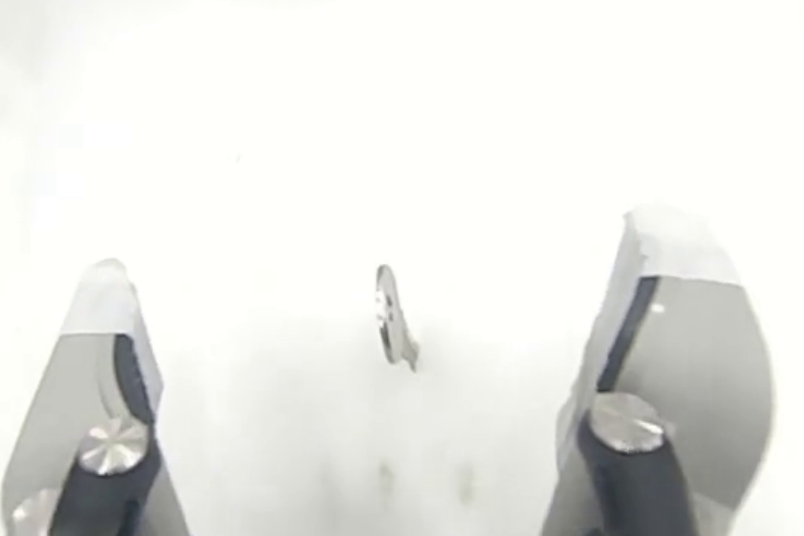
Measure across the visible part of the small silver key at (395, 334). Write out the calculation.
Physical size ≈ 2.2 cm
Edges: (376, 276), (406, 366)
Apparent size = √((406 − 376)² + (366 − 276)²) = 95 px
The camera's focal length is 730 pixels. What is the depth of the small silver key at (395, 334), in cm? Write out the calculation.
Distance from the camera = focal length × physical size / apparent size = 730 × 2.2 / 95 = 16.9 cm
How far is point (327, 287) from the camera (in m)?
0.176
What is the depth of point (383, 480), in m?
0.158
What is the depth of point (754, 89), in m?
0.187
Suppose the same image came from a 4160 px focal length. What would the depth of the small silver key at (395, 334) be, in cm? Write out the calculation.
Distance from the camera = focal length × physical size / apparent size = 4160 × 2.2 / 95 = 96.3 cm
